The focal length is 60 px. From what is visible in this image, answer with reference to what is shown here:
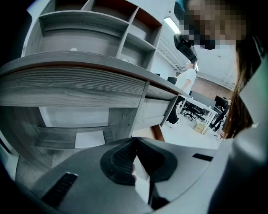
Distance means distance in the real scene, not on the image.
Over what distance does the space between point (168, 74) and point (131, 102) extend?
5.504 m

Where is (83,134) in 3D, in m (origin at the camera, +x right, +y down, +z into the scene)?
(-0.369, 0.200, 0.361)

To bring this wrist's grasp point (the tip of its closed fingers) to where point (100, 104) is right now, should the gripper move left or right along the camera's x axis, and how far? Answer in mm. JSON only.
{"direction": "left", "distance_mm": 75}

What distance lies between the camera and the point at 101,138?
38.7 cm

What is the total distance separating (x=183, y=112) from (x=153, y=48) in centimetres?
322.6

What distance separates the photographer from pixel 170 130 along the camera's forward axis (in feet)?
3.876

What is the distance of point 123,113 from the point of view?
0.256 meters

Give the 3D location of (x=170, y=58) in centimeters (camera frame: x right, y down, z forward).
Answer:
(235.0, -315.2, 316.7)

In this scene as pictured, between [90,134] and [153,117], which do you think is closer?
[153,117]

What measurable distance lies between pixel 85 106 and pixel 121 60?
0.323ft

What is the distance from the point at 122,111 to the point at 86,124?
433mm

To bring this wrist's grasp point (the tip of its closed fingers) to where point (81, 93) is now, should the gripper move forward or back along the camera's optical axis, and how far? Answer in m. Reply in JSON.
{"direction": "back", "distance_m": 0.023}

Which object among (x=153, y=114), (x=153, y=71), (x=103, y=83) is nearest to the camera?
(x=103, y=83)

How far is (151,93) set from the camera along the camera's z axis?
197 mm

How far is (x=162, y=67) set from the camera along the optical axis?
3791 millimetres

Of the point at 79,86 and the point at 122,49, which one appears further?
the point at 122,49

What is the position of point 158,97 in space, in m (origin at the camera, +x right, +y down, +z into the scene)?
(0.091, -0.035, 0.234)

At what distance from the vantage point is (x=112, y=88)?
0.113 m

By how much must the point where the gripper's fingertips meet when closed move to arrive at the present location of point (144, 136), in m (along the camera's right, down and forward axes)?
(0.043, 0.111, 0.207)

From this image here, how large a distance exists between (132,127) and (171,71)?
5.806 m

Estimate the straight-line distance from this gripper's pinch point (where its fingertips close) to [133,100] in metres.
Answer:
0.080

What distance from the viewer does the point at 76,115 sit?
0.406 meters

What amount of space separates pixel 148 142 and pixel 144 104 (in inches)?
5.27

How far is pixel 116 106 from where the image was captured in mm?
134

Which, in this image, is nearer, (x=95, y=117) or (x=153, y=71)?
(x=95, y=117)

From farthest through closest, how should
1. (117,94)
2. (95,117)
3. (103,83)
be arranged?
(95,117) → (117,94) → (103,83)

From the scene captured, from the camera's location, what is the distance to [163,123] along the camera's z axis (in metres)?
0.335
